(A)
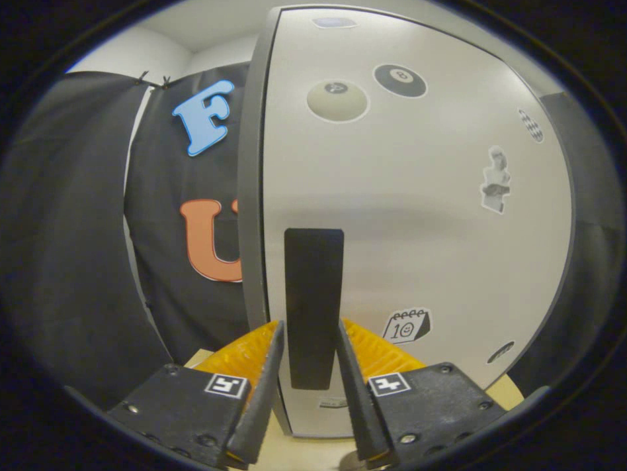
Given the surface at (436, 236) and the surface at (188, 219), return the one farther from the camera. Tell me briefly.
Probably the surface at (188, 219).
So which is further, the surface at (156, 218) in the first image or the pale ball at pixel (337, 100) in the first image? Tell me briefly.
the surface at (156, 218) in the first image
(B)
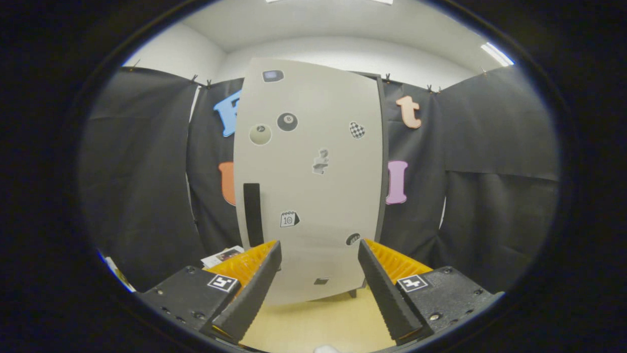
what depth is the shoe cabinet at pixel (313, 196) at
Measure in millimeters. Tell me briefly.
I'd estimate 344 mm.
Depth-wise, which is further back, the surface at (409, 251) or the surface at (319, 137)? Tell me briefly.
the surface at (409, 251)
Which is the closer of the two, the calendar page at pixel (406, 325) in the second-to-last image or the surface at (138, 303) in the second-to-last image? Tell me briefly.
I'd say the calendar page at pixel (406, 325) in the second-to-last image.
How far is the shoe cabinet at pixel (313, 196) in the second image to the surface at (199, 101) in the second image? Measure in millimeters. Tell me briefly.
Best guess: 1207 mm.
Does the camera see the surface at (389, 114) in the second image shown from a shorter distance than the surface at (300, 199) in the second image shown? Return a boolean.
false
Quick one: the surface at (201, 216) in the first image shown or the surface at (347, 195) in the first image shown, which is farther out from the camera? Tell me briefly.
It's the surface at (201, 216) in the first image shown.
